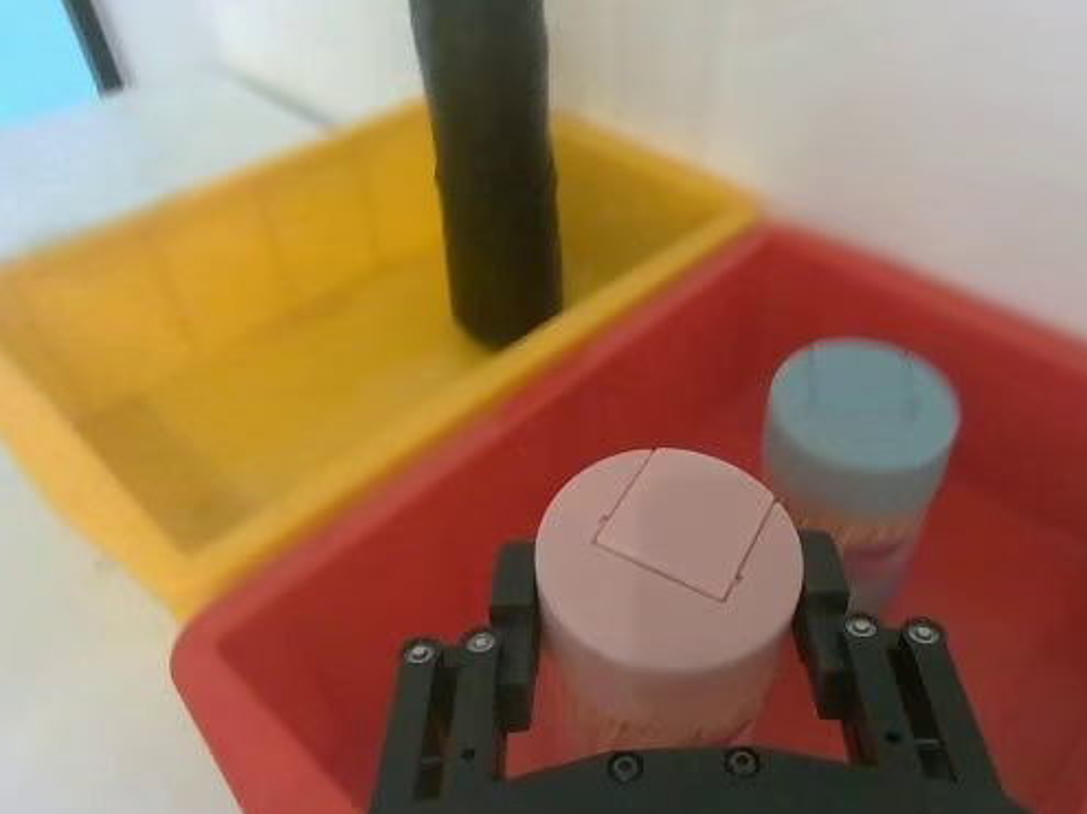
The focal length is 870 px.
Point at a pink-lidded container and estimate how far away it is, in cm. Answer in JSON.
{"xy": [659, 589], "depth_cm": 14.7}
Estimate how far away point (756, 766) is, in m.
0.113
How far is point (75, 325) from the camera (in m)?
0.313
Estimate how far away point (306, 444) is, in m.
0.323
